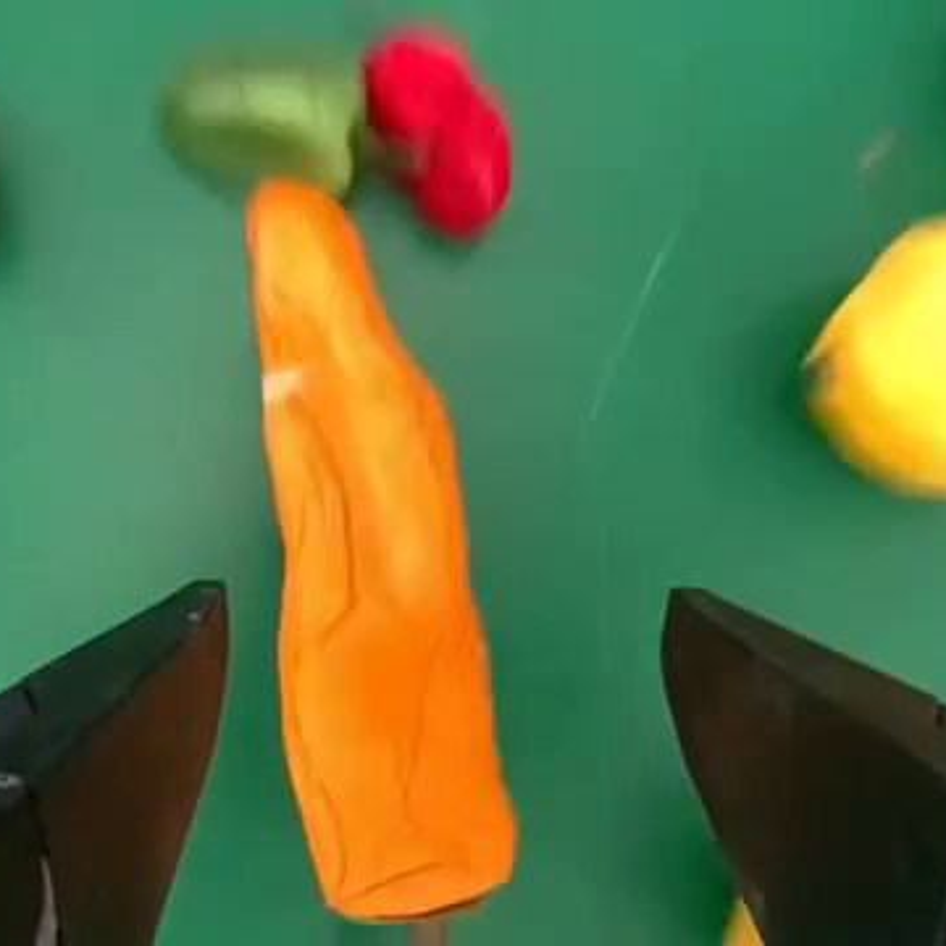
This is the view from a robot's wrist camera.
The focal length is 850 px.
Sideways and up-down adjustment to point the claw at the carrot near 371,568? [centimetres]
left by 0.7 cm, then up by 0.3 cm
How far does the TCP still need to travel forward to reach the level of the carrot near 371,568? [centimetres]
1.3 cm
